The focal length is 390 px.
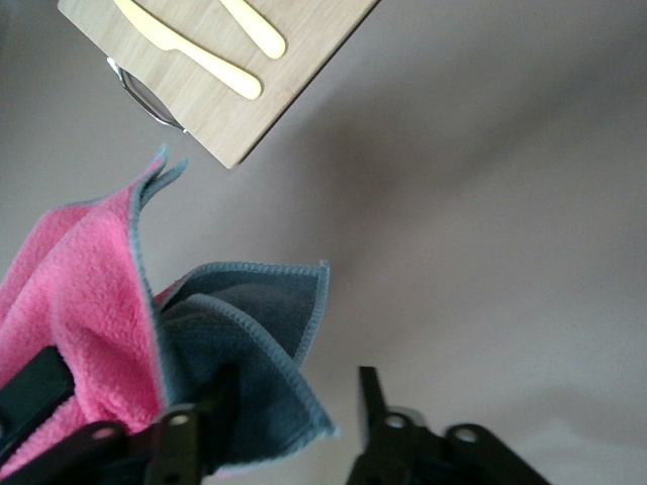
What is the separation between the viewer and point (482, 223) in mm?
429

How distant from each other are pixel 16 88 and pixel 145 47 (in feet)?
0.623

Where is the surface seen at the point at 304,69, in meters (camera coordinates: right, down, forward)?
(-0.021, -0.173, 0.384)

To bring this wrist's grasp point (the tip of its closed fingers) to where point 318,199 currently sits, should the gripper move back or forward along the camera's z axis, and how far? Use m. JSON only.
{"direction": "forward", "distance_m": 0.289}

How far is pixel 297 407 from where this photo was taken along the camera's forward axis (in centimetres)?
13.4

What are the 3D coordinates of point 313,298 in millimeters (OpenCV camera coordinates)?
(-5, 25, 177)

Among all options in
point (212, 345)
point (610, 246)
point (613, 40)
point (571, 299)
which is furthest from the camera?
point (571, 299)

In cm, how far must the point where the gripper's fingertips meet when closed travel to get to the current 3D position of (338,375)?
42.3

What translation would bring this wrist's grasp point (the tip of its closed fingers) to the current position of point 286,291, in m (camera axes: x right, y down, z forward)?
(-0.007, -0.038, 0.013)

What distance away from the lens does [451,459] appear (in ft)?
0.341

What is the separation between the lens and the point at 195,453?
0.315ft

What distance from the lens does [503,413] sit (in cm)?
53.9

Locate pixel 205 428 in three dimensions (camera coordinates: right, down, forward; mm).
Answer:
(-37, 56, 119)

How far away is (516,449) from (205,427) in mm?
596

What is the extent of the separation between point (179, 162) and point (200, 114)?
0.070m

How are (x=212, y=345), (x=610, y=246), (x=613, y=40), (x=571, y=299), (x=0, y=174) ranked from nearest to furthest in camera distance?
(x=212, y=345), (x=613, y=40), (x=610, y=246), (x=571, y=299), (x=0, y=174)

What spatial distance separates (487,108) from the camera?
378 mm

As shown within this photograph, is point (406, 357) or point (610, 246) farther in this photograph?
point (406, 357)

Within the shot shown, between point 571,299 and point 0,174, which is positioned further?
point 0,174

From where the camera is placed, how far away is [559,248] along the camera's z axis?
1.392 feet

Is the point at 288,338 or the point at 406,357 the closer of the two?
the point at 288,338

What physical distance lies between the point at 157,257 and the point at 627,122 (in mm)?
556

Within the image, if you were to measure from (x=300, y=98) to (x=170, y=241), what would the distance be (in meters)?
0.259

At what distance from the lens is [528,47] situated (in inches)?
13.81

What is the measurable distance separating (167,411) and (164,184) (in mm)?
108

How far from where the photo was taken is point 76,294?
149 mm

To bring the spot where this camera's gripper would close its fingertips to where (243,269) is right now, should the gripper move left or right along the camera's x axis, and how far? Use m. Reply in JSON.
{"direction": "left", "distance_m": 0.026}
